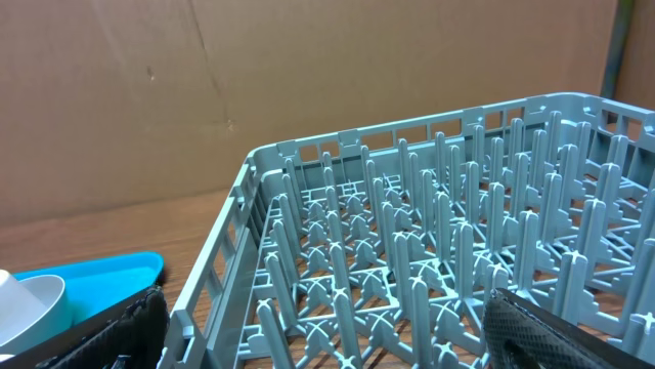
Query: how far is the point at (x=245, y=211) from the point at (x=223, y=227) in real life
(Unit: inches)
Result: 3.4 in
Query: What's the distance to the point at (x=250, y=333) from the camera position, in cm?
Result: 30.1 cm
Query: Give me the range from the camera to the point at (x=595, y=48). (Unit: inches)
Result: 21.2 in
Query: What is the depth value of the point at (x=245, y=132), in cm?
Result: 59.6 cm
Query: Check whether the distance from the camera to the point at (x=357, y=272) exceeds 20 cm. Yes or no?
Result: yes
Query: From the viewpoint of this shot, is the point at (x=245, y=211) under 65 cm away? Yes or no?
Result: yes
